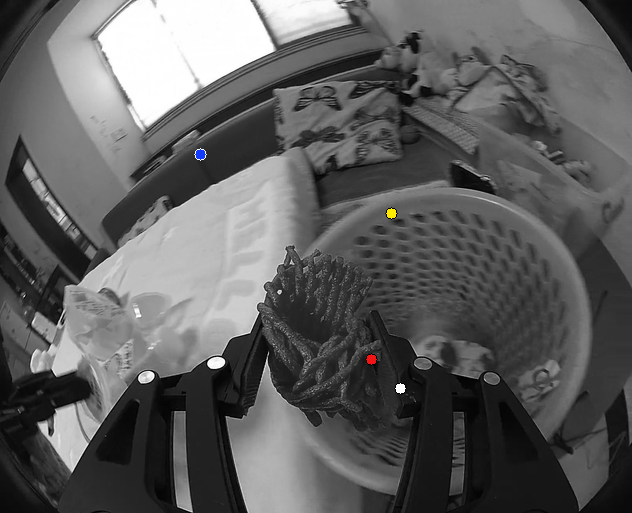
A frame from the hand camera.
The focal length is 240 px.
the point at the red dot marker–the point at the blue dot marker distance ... 138.2 cm
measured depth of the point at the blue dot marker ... 114.4 cm
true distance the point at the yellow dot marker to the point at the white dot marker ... 20.8 cm
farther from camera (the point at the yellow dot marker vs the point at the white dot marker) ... the point at the yellow dot marker
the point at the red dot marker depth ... 9.1 cm
